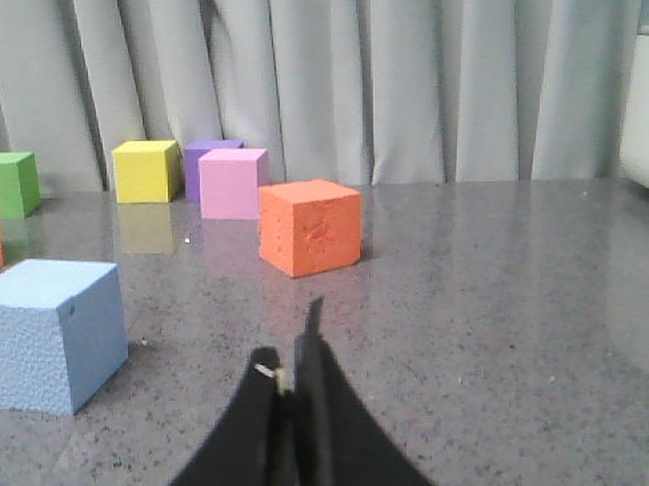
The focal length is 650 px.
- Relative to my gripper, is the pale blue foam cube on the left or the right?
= left
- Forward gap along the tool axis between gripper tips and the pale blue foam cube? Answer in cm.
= 18.8
